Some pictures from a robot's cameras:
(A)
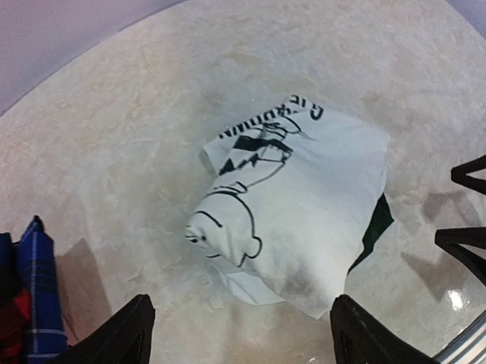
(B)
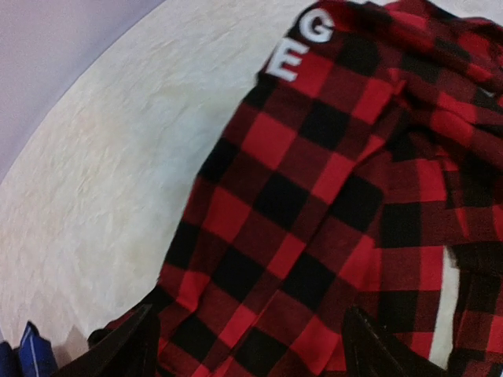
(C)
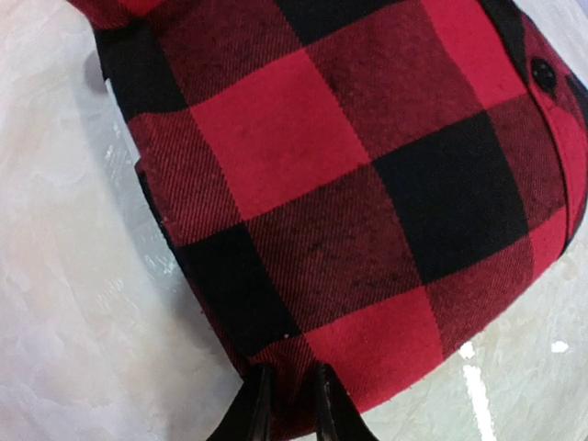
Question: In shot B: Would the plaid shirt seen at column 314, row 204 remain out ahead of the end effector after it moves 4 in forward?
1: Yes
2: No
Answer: 1: Yes

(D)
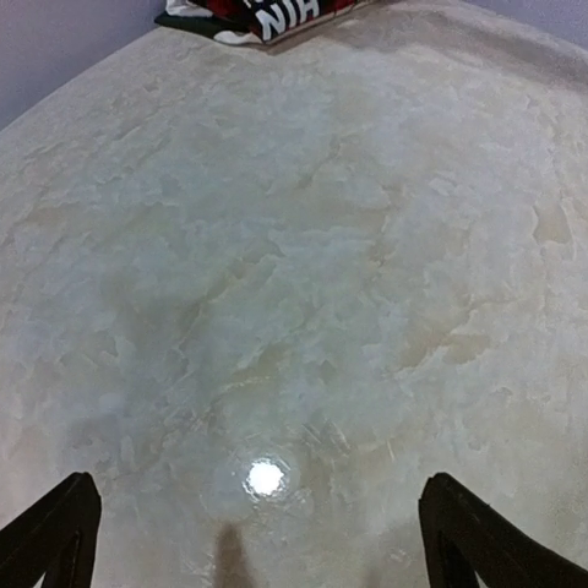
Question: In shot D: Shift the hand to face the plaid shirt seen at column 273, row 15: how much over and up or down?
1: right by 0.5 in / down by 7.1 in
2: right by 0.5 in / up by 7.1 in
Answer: 2: right by 0.5 in / up by 7.1 in

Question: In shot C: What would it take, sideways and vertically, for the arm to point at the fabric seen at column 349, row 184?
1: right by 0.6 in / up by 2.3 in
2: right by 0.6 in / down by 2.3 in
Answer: 1: right by 0.6 in / up by 2.3 in

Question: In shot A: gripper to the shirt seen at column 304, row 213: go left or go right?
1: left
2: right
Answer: 2: right

